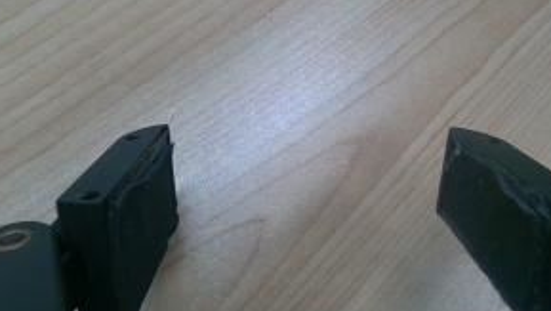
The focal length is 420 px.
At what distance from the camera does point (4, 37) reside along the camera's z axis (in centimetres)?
13.1

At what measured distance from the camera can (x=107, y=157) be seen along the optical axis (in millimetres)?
83

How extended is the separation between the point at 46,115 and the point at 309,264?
88 mm

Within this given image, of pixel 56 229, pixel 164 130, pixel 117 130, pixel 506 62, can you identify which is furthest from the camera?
pixel 506 62

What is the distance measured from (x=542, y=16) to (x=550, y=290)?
13.7cm

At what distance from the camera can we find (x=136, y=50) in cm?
13.5

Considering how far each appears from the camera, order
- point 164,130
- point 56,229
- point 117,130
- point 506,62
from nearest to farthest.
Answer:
point 56,229, point 164,130, point 117,130, point 506,62

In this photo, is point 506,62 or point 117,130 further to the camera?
point 506,62

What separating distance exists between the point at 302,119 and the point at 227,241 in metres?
0.045

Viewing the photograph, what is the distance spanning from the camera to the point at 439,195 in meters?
0.116

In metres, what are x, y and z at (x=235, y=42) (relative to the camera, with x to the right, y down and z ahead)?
(-0.014, -0.038, 0.141)

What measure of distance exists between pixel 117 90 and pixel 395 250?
0.097 metres

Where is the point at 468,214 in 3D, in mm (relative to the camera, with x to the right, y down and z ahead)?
(43, 13, 92)

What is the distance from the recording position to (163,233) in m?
0.095

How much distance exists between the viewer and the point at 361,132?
0.133 metres

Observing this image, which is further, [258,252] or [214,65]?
[214,65]

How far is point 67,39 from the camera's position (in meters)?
0.134

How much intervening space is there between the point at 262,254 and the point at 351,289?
26 mm

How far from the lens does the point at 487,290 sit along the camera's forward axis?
11.7 centimetres

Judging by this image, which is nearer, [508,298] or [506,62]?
[508,298]

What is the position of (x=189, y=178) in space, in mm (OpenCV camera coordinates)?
(-25, 7, 120)

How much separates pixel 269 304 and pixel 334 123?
0.194 ft

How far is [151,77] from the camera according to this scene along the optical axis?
5.19 inches
